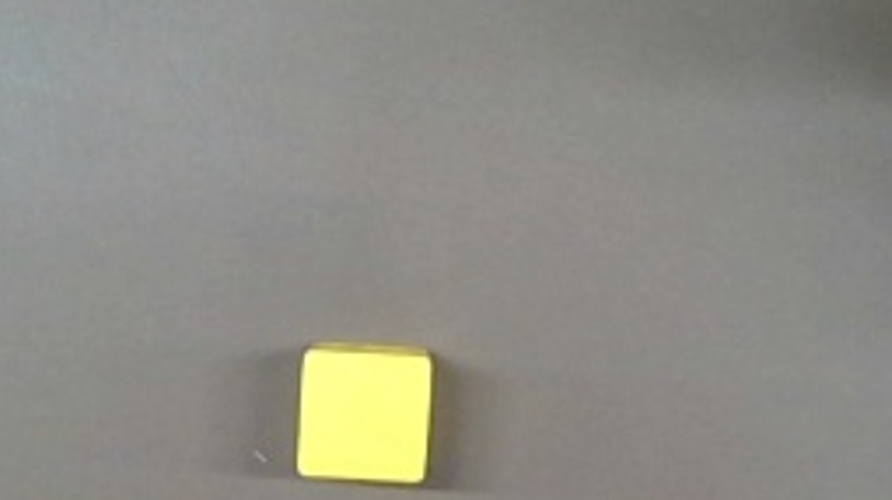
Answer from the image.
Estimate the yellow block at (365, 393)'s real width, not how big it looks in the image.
Just about 5 centimetres.

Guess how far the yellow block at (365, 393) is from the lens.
Approximately 52 centimetres.

